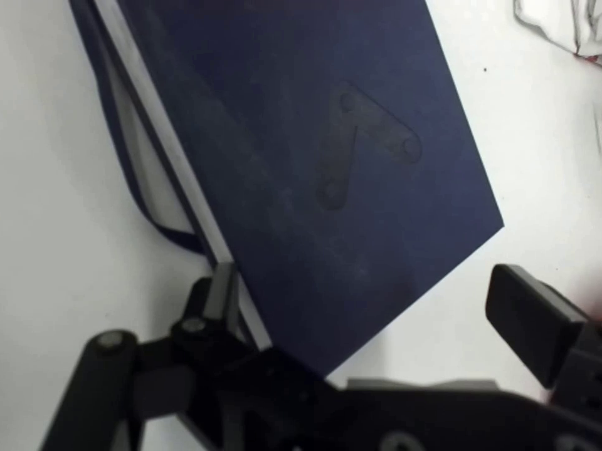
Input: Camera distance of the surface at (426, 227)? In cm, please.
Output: 19.8 centimeters
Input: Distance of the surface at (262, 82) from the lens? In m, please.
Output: 0.159 meters
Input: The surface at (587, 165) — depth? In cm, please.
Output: 32.6 centimeters
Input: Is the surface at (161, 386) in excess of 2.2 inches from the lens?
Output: yes
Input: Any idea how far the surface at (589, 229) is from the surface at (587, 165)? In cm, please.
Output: 4.4 centimeters
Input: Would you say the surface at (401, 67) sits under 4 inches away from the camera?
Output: no
